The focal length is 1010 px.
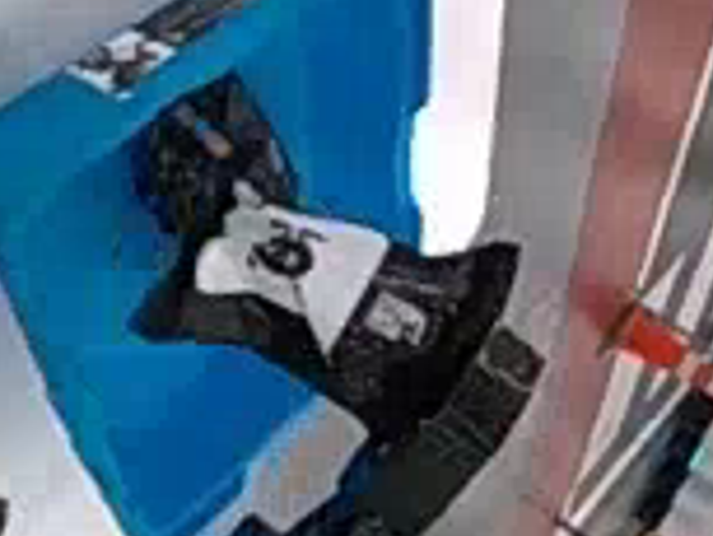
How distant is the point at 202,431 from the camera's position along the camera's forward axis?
0.609 metres

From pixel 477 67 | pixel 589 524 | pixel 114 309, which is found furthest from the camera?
pixel 589 524

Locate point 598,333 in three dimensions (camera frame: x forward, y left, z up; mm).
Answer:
(4902, -1175, -314)

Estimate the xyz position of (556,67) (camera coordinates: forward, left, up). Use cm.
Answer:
(285.0, -57.0, 57.3)

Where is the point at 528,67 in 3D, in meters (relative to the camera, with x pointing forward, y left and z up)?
(2.705, -0.466, 0.543)

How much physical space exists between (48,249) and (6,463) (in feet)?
0.498

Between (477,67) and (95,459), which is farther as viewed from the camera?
(477,67)

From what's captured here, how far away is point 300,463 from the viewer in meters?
2.976

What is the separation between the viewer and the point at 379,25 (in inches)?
19.22

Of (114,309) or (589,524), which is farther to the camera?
(589,524)

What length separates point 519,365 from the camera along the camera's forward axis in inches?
16.47

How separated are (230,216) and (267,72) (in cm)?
11.2

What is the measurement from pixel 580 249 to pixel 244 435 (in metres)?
3.482

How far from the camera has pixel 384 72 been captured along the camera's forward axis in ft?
1.682

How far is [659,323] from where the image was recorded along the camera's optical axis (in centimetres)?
502.8

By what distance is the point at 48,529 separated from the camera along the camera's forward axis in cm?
62.0

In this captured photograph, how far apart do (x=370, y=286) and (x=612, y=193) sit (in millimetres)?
3615

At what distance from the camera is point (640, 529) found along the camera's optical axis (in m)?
8.798

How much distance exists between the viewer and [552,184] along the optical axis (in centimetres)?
333.3

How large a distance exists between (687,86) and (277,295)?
12.339ft

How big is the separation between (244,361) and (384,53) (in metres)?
0.231

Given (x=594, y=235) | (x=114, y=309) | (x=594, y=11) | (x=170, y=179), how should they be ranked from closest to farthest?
(x=170, y=179), (x=114, y=309), (x=594, y=11), (x=594, y=235)

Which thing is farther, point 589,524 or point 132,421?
point 589,524
